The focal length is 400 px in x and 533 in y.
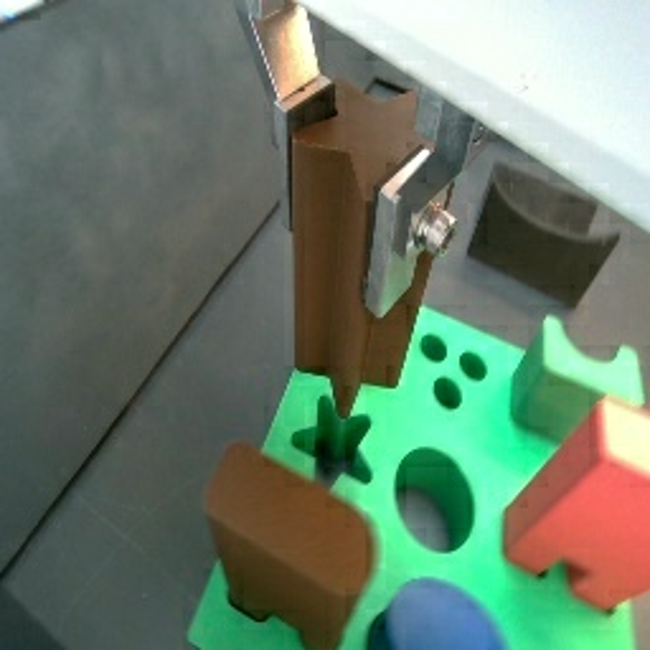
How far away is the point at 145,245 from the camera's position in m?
0.342

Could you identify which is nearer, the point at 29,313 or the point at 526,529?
the point at 526,529

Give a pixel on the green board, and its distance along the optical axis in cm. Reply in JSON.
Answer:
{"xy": [483, 404], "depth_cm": 28.9}

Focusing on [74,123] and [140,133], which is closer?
[74,123]

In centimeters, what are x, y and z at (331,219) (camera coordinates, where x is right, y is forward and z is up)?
(0.5, 14.8, 3.0)

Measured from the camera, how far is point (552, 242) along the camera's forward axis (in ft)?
1.281

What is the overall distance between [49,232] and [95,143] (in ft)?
0.221

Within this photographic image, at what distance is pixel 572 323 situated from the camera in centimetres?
40.5

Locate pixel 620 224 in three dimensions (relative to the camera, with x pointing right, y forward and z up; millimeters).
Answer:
(380, 493, 97)

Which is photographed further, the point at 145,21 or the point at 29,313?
the point at 145,21

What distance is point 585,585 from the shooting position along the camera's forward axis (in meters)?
0.220

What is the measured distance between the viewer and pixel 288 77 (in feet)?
0.441

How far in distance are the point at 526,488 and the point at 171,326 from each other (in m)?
0.289

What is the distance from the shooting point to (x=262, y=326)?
0.375 m

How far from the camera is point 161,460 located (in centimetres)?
30.4

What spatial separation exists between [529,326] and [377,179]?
338 mm

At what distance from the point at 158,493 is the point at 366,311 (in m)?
0.215

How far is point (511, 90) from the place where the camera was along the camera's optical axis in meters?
0.064
